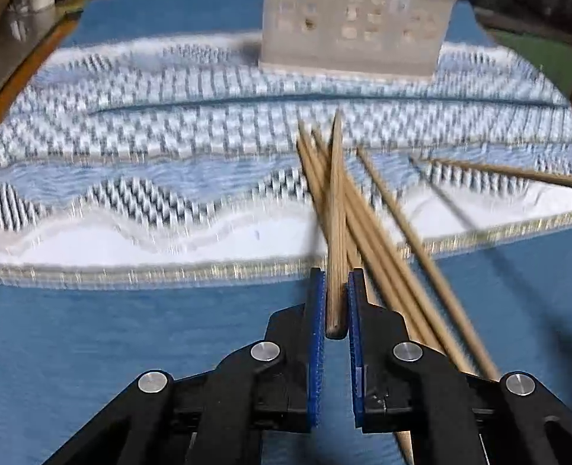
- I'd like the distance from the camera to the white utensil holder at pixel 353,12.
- 11.5 in
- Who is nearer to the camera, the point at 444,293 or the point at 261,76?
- the point at 444,293
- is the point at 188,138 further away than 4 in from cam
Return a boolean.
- true
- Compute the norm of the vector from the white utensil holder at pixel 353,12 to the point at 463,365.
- 12.0 in
